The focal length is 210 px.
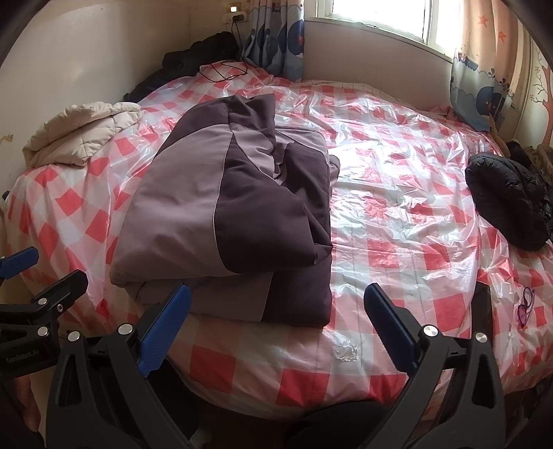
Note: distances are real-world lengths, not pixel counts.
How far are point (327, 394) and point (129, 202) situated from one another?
0.493 m

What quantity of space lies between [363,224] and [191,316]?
0.319 m

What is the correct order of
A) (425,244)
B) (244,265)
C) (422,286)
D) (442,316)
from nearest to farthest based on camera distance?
1. (244,265)
2. (442,316)
3. (422,286)
4. (425,244)

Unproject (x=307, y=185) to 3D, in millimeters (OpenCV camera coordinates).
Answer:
(39, -48, 256)

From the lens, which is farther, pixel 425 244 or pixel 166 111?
pixel 166 111

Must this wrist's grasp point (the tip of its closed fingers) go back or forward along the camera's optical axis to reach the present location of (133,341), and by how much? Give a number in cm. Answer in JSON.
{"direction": "back", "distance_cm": 6.9}

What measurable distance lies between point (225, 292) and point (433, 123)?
102.5 centimetres

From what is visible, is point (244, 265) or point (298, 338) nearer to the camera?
point (244, 265)

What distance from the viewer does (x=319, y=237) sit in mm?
188

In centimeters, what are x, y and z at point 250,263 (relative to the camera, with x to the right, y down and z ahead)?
(-2.1, 3.1, 17.2)

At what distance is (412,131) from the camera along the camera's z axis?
2.165 feet

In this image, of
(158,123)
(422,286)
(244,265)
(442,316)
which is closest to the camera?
(244,265)

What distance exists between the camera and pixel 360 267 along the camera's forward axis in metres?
0.306

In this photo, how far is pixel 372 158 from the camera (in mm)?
527

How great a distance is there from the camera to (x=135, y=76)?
26.19 inches

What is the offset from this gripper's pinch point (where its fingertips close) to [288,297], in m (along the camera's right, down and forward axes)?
(0.013, 0.043, 0.098)

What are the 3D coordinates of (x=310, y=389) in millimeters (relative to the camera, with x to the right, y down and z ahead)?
(42, 192, 192)

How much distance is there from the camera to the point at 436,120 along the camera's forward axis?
738 millimetres

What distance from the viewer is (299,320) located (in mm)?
226

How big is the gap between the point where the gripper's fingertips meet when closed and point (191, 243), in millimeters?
91

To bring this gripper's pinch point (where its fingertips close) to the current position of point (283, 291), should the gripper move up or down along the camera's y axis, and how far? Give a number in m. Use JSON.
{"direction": "down", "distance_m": 0.036}

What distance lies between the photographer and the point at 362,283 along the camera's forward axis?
0.287 meters

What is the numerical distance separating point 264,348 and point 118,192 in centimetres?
43.6

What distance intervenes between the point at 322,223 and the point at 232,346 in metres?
0.177

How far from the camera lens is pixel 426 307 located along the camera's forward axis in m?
0.246

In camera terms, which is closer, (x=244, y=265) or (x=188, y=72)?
(x=244, y=265)

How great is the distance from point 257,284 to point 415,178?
19.25 inches
